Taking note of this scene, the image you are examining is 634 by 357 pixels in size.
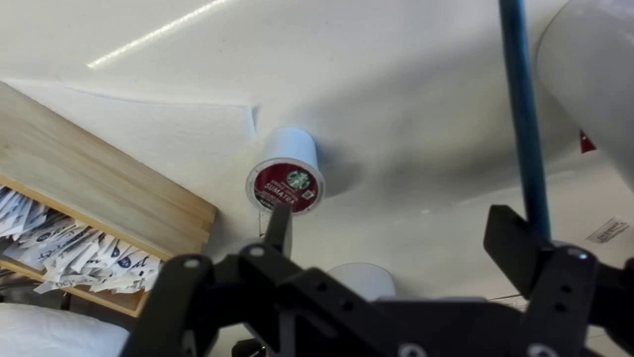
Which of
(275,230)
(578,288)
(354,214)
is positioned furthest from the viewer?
(354,214)

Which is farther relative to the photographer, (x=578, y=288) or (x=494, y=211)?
(x=494, y=211)

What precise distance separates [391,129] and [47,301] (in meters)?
0.333

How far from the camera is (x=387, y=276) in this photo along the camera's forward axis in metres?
0.346

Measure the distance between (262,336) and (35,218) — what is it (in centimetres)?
18.1

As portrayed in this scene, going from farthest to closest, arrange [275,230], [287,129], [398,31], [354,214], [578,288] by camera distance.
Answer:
[354,214], [287,129], [398,31], [275,230], [578,288]

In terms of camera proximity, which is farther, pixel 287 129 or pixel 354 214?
pixel 354 214

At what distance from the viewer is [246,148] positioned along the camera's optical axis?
25.8 centimetres

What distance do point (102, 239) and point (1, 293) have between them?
17.0 centimetres

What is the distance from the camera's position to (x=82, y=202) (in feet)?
0.717

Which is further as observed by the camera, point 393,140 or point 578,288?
point 393,140

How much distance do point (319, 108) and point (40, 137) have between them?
17.3 centimetres

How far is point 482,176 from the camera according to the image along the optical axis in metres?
0.275

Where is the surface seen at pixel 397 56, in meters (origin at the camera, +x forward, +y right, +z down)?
(0.216, 0.047, -0.073)

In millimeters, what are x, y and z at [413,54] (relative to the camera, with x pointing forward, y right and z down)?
(216, 56, -74)

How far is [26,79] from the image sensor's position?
225 millimetres

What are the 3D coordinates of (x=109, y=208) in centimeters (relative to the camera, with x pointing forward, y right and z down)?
(22.8, -13.2, 1.8)

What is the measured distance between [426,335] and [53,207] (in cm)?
22.1

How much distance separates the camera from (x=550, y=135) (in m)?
0.251

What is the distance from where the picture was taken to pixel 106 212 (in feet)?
0.739

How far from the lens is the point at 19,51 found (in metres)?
0.215

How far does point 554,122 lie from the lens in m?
0.244

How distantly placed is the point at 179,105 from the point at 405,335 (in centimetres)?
21.0
